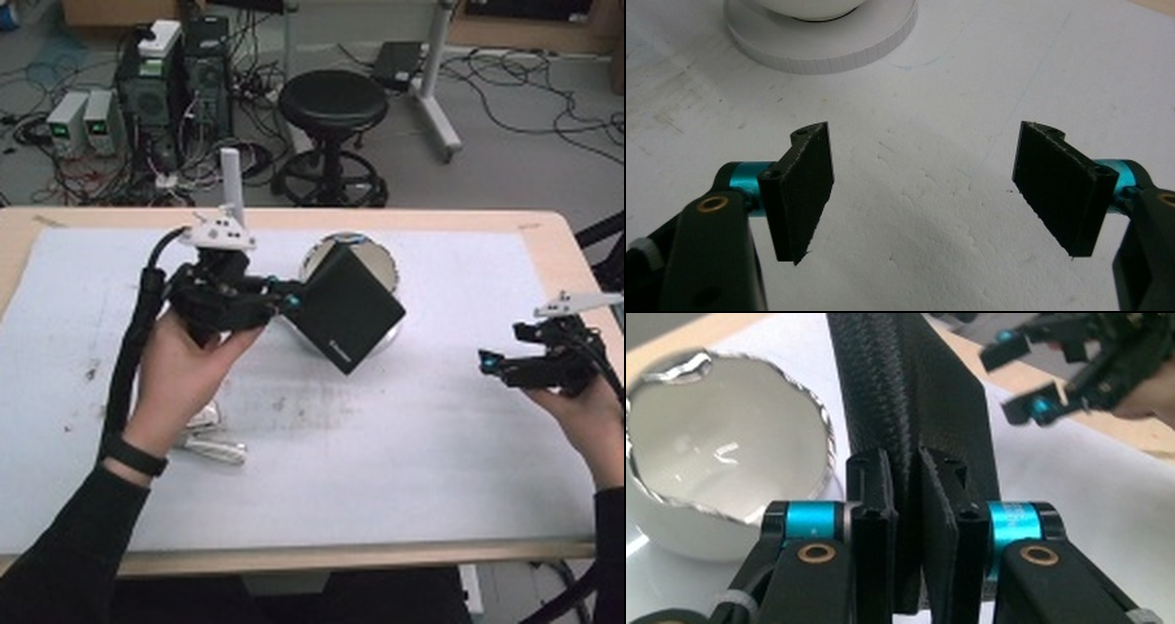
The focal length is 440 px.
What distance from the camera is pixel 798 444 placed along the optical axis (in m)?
0.29

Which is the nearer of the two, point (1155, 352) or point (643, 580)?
point (643, 580)

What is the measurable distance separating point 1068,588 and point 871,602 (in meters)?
0.04

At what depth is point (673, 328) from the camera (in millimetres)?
1597

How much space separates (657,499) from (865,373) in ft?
0.47

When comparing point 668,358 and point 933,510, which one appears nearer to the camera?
point 933,510

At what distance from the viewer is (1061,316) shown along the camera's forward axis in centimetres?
36.0

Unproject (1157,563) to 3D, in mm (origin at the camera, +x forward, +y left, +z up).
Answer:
(370, -208, -78)

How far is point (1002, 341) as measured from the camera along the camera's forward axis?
386 millimetres

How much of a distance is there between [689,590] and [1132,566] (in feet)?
1.08

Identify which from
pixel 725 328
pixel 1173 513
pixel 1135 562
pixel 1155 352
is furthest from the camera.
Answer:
pixel 725 328

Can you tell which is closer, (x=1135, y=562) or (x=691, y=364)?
(x=691, y=364)

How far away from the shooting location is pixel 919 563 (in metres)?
0.11

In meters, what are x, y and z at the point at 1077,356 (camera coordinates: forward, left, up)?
(0.372, -0.143, 0.091)

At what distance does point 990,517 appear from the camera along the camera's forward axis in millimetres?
83

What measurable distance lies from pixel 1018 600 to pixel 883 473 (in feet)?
0.14

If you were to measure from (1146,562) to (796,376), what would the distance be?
35.8 centimetres

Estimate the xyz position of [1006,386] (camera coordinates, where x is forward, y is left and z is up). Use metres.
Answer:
(0.515, -0.119, 0.093)

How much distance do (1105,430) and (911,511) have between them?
44.0 centimetres

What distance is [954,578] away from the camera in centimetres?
8.3

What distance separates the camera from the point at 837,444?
1.280 feet

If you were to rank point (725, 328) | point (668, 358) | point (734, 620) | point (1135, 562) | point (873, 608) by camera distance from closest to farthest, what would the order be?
point (734, 620) → point (873, 608) → point (668, 358) → point (1135, 562) → point (725, 328)

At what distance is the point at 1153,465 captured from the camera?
463 mm
